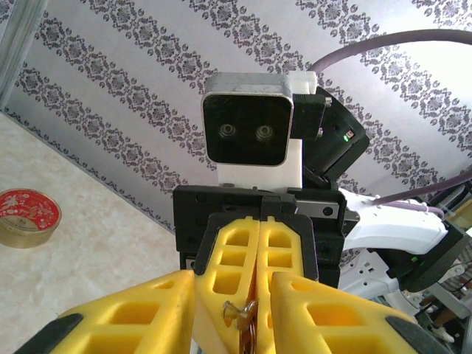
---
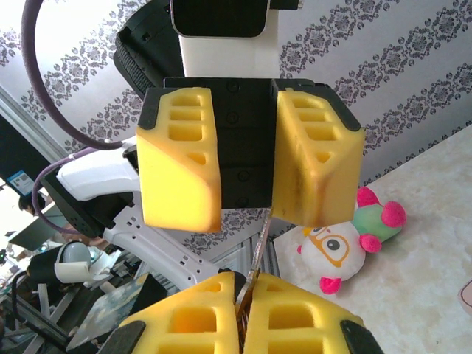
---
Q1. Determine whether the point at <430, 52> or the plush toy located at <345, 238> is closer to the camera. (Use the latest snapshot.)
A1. The plush toy located at <345, 238>

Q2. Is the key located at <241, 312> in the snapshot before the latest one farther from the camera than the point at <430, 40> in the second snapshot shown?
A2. No

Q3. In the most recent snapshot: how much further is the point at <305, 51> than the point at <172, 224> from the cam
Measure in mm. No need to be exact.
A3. 549 mm

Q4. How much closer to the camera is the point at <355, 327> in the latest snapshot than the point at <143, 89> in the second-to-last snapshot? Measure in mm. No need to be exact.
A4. 623 mm

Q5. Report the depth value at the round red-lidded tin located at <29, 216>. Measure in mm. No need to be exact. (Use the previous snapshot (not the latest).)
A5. 460 mm

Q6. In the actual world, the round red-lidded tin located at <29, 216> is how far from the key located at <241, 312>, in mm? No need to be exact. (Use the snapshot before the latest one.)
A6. 483 mm

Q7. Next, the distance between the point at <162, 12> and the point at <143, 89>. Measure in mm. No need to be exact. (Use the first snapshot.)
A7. 169 mm

